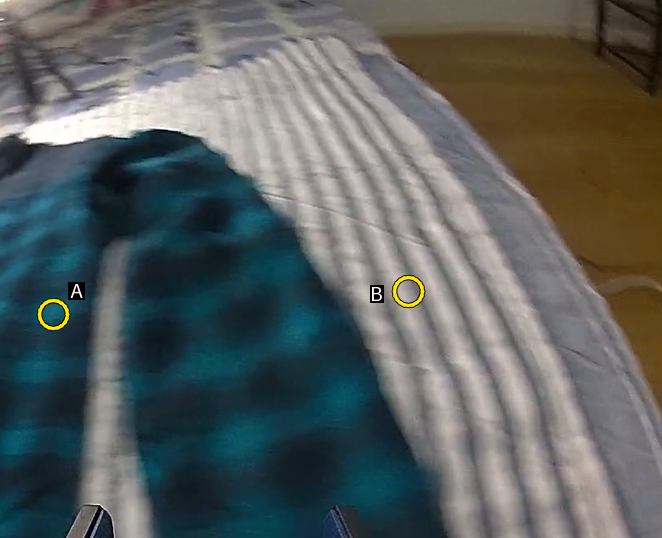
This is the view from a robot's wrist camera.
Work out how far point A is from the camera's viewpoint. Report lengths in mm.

324 millimeters.

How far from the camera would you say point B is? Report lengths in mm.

322 millimeters.

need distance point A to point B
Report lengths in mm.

248 millimeters.

